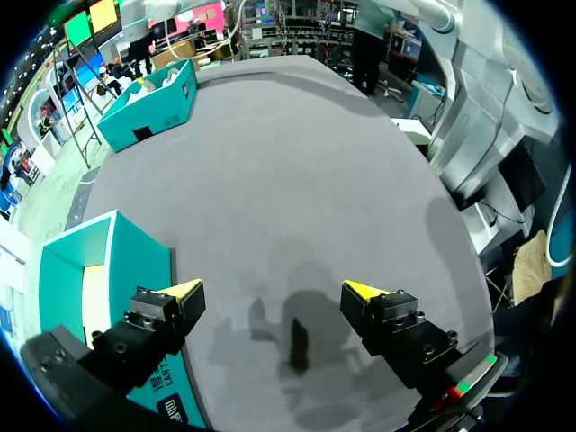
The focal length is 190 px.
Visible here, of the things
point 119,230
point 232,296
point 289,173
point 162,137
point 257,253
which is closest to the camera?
point 119,230

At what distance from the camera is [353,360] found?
7.87 inches

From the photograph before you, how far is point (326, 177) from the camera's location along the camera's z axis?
13.83 inches

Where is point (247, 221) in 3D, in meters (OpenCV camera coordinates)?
(-0.057, 0.011, 0.312)

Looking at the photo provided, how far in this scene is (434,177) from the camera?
0.354m

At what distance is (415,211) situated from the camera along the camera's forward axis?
312 mm

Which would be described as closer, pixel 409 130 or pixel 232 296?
pixel 232 296

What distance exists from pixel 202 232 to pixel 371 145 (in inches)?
16.18

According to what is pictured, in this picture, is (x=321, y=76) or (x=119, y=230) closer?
(x=119, y=230)

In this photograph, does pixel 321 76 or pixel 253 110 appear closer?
pixel 253 110

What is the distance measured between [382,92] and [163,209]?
3163 millimetres

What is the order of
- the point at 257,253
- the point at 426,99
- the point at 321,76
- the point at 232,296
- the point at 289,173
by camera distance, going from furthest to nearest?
the point at 426,99 → the point at 321,76 → the point at 289,173 → the point at 257,253 → the point at 232,296

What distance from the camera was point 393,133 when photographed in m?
0.428

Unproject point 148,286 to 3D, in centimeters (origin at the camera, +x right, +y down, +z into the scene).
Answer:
(-17.7, 9.5, 19.5)

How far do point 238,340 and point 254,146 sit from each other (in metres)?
0.374

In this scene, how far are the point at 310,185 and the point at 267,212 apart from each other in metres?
0.095

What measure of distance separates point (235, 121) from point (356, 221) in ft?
1.291

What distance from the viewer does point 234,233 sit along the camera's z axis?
0.302 m

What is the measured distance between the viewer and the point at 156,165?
391 mm

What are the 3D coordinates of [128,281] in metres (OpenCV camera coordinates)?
(-0.177, 0.076, 0.157)

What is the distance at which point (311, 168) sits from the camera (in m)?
0.363

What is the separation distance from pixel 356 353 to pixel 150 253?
33.1 centimetres

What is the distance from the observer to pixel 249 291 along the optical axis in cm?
25.7
